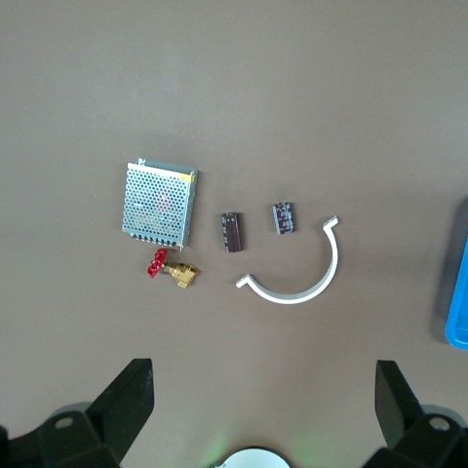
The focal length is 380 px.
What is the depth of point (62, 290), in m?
0.667
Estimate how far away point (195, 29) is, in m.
0.557
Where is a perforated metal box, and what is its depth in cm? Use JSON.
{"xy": [160, 190], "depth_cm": 58.2}
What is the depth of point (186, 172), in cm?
59.2
